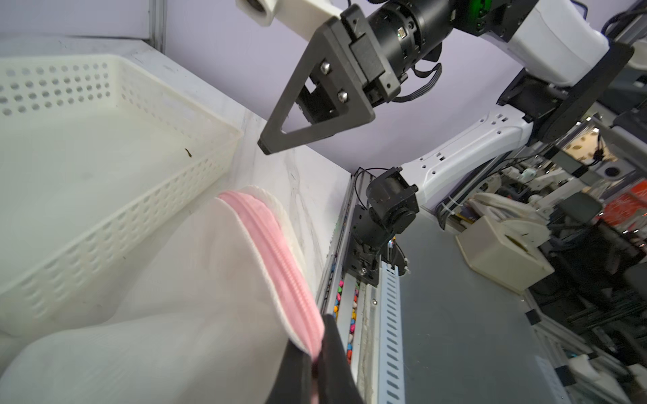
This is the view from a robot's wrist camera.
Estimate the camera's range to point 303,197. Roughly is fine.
Maybe 0.50m.

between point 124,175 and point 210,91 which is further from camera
Farther: point 210,91

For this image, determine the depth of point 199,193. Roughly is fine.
Somewhere near 0.37m.

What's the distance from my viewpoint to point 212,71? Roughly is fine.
Approximately 0.71m.

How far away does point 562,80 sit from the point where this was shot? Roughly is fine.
It's about 0.29m away.

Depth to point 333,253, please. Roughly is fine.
About 0.43m from the camera.

